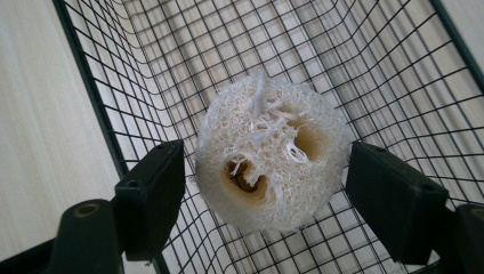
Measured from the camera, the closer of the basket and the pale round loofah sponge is the pale round loofah sponge.
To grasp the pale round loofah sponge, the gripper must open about five centimetres.
